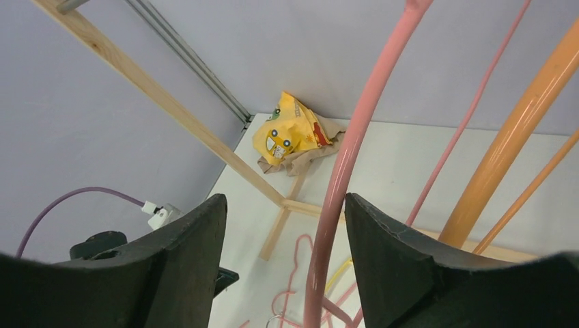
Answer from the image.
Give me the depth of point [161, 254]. 0.075 m
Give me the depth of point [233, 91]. 0.963 m
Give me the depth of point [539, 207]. 0.489 m
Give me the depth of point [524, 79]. 0.474 m
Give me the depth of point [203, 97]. 0.930 m
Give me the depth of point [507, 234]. 0.489 m
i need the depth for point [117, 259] 0.069 m
